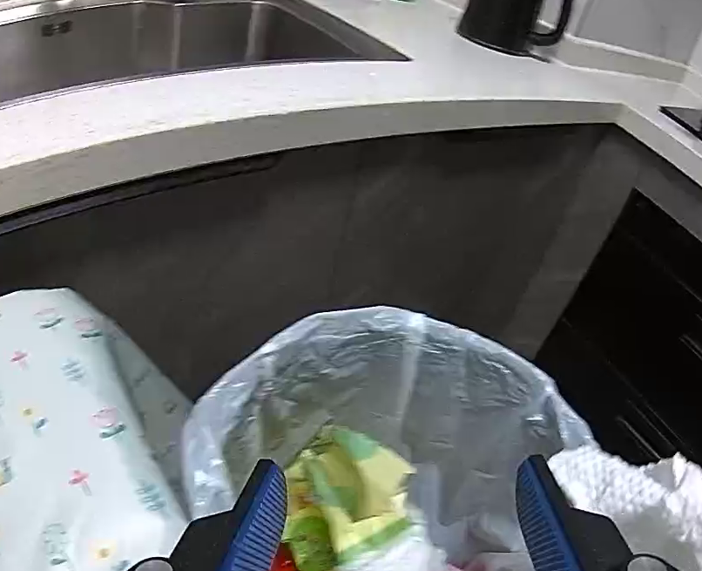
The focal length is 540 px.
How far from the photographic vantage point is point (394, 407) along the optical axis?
402 millimetres

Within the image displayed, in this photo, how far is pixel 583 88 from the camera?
74.8cm

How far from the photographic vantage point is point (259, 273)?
1.888 ft

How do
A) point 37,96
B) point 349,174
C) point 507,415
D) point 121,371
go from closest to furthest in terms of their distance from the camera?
point 121,371 → point 507,415 → point 37,96 → point 349,174

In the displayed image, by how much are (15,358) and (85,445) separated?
83 millimetres

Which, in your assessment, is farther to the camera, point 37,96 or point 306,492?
point 37,96

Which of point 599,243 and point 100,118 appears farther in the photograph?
point 599,243

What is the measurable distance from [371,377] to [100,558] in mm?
227

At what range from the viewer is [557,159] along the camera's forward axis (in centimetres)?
78.7

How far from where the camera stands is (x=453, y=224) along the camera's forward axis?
741 mm

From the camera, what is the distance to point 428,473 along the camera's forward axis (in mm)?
438

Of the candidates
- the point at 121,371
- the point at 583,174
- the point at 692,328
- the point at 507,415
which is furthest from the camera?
the point at 583,174

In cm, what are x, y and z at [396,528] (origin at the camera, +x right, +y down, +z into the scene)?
(2.6, 14.5, 29.8)

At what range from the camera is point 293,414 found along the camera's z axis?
0.37 meters

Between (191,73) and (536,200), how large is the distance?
1.918 feet

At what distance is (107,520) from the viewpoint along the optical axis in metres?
0.23

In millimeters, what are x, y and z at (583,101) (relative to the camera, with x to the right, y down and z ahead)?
(330, -274, 697)

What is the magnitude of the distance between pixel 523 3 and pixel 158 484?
31.88 inches

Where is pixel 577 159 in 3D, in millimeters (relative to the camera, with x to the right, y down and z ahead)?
(374, -217, 828)

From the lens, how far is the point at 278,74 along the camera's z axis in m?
0.50

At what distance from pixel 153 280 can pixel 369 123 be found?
25.5 centimetres

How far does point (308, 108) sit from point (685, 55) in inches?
44.90

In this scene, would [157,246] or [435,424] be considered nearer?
[435,424]
